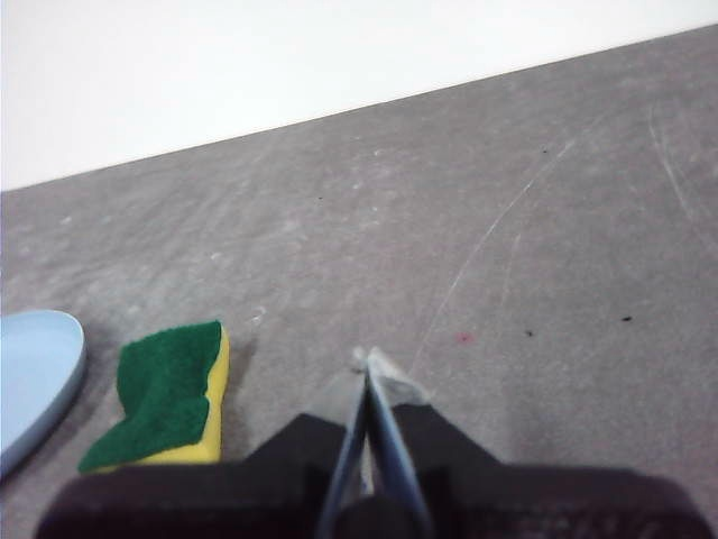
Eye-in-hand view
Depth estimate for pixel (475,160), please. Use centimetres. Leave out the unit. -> 50.1
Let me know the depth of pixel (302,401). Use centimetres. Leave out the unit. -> 29.6
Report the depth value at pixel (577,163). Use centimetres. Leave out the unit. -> 44.0
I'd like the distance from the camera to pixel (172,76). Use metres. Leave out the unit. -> 0.745
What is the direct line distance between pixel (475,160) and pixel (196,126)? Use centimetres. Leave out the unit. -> 48.3
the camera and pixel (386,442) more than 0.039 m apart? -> Yes
